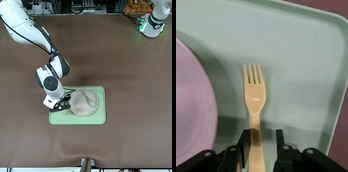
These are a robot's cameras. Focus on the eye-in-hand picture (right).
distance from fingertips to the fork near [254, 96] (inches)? Approx. 1.9 inches.
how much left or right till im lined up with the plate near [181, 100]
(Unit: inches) Left 3.8 inches.
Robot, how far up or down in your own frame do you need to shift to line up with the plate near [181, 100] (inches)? Up 1.7 inches.
